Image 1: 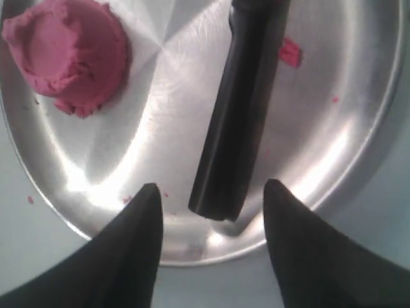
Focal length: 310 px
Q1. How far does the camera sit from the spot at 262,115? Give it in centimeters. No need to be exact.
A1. About 17 centimetres.

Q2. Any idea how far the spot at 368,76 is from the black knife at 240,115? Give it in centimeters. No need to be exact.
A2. About 7 centimetres.

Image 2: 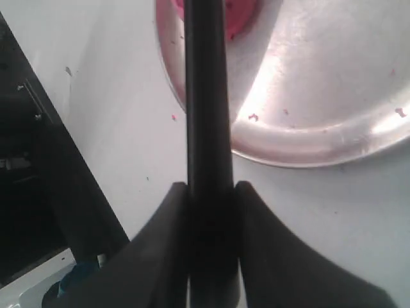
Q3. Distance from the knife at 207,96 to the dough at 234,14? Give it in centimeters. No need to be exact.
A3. About 15 centimetres.

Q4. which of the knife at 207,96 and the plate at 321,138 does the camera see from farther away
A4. The plate.

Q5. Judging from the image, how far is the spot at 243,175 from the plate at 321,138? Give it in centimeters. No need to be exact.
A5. About 7 centimetres.

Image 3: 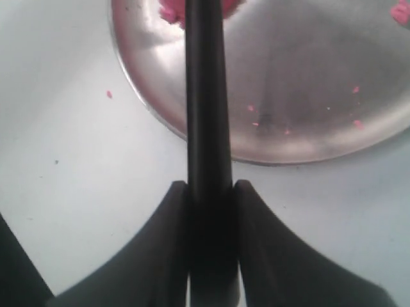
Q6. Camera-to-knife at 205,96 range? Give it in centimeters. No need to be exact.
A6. About 12 centimetres.

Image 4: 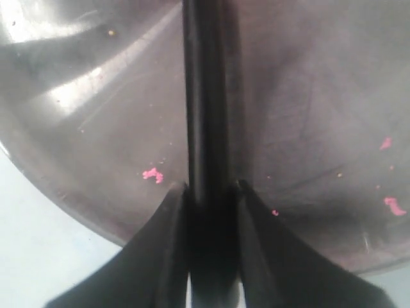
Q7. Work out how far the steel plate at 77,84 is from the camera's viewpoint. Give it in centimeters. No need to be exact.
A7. About 13 centimetres.

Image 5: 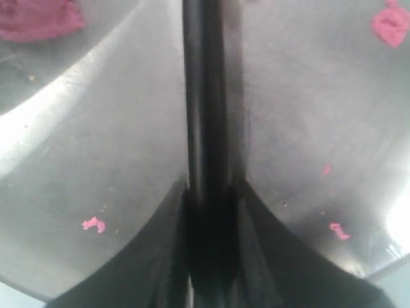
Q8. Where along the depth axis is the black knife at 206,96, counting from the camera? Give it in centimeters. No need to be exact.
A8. About 11 centimetres.

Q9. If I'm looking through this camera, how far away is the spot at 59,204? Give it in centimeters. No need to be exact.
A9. About 12 centimetres.

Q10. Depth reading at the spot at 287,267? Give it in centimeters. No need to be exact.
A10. About 7 centimetres.

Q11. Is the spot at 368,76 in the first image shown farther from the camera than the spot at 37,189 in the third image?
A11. No.

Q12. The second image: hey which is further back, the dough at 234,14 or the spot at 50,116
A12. The spot at 50,116.

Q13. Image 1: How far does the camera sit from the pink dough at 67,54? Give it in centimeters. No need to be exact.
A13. About 19 centimetres.

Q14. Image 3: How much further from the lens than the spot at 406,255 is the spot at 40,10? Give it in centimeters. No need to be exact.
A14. About 10 centimetres.

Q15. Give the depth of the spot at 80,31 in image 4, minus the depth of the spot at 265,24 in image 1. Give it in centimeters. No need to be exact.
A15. -4 centimetres.

